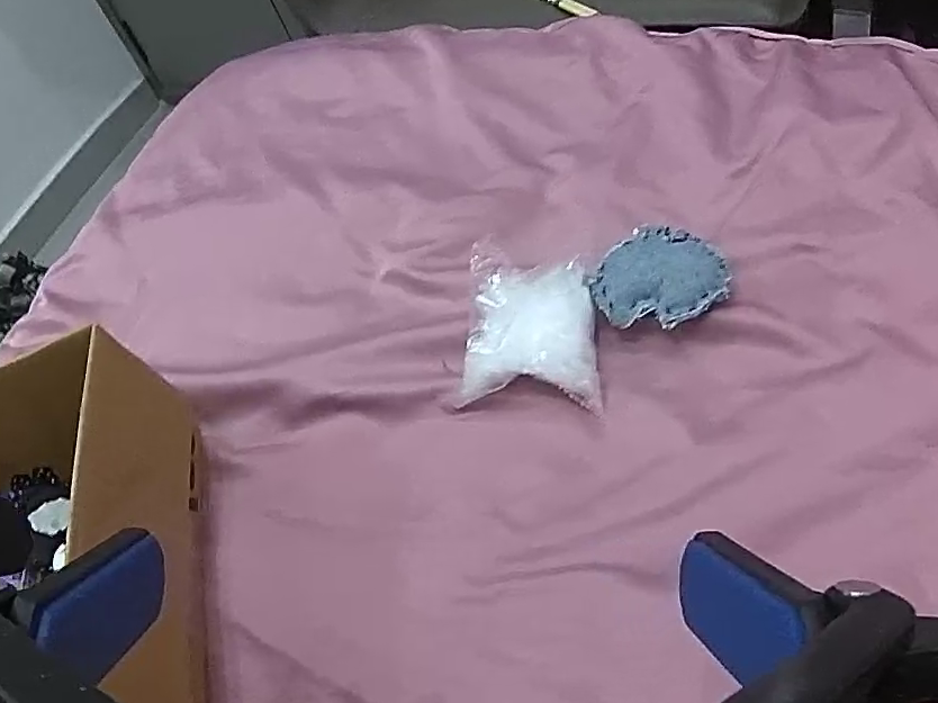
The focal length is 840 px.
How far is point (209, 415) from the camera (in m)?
0.429
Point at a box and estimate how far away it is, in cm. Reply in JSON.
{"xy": [123, 412], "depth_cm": 35.6}
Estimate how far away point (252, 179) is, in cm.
54.7
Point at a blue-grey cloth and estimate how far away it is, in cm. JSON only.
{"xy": [673, 276], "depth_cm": 35.4}
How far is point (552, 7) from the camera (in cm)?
61.0
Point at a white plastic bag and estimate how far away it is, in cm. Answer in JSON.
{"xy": [535, 316], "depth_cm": 36.5}
